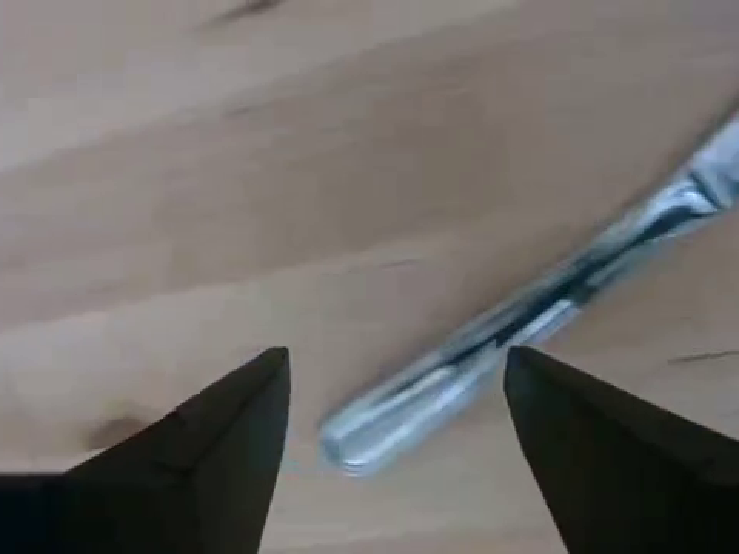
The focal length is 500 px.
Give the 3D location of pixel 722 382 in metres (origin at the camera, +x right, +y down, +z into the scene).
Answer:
(0.087, 0.026, 0.126)

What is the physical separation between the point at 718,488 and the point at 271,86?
112mm

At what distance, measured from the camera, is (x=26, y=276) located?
0.469ft

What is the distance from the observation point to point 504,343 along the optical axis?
5.10 inches

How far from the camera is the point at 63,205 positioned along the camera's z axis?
0.14 m

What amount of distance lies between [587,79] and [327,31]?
59 millimetres

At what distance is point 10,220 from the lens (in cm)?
13.9

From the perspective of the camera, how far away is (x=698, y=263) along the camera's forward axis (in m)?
0.12

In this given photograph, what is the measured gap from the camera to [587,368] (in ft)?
0.42

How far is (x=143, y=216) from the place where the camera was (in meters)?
0.13

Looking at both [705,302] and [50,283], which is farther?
[50,283]

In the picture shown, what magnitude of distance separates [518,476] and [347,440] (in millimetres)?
49

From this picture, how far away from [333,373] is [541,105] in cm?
8.5

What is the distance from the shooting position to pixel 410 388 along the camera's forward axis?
0.14 meters

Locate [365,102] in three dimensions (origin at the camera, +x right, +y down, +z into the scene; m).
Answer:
(-0.001, -0.041, 0.118)

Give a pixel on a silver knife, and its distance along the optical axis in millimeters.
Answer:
(579, 277), 123 millimeters

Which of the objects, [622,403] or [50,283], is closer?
[622,403]

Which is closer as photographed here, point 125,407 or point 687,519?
point 687,519
